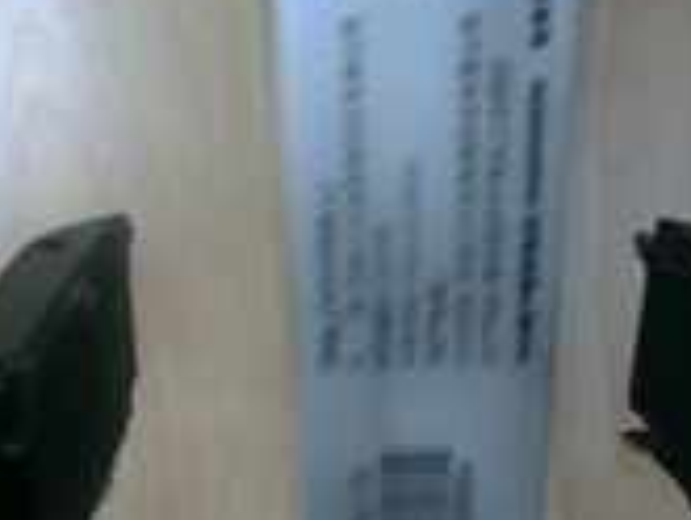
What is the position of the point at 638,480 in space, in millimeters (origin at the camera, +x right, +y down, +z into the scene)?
(70, 53, 222)

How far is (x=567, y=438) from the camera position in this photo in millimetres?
217

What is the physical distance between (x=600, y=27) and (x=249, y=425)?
11.3cm

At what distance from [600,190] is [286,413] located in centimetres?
8.4

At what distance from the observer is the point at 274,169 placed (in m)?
0.186

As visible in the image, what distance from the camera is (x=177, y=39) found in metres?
0.175

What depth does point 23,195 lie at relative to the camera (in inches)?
7.19

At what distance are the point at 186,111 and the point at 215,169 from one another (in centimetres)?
1.3

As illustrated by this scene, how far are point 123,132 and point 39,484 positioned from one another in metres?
0.119

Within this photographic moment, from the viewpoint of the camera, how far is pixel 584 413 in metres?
0.214

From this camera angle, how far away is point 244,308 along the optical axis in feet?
0.644

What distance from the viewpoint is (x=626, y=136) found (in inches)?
7.51

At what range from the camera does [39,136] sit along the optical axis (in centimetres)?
17.9

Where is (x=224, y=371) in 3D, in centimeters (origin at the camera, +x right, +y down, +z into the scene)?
(-2.7, 2.5, 20.1)

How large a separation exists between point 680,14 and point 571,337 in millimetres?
72

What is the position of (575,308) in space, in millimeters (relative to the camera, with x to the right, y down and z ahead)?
(50, 11, 204)

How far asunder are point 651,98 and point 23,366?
153 mm

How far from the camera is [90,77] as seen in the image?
0.176 meters
